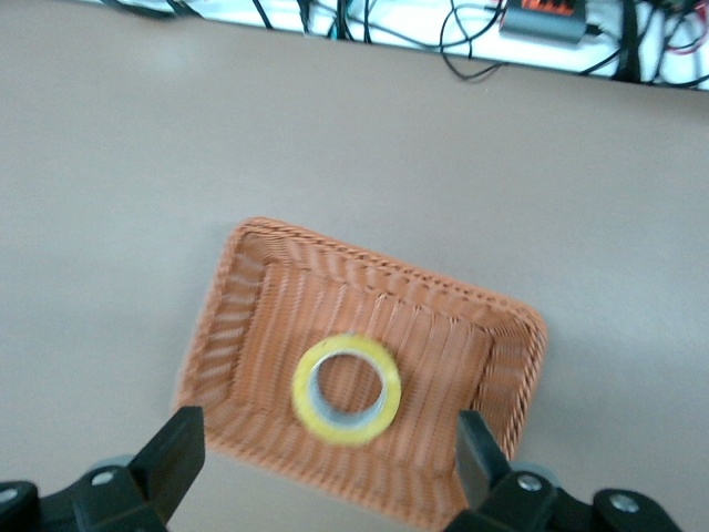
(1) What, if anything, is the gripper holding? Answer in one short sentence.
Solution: The gripper's jaws are open and it isn't holding anything.
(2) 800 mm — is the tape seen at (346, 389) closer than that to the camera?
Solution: Yep
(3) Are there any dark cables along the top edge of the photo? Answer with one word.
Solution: Yes
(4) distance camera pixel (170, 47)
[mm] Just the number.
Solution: 528
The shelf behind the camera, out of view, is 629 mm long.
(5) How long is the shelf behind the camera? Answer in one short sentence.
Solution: The shelf behind the camera is 629 mm long.
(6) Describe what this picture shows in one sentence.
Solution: A roll of yellow tape lies in a brown woven basket on a plain grey surface, with two black gripper jaws at the bottom and dark cables along the top.
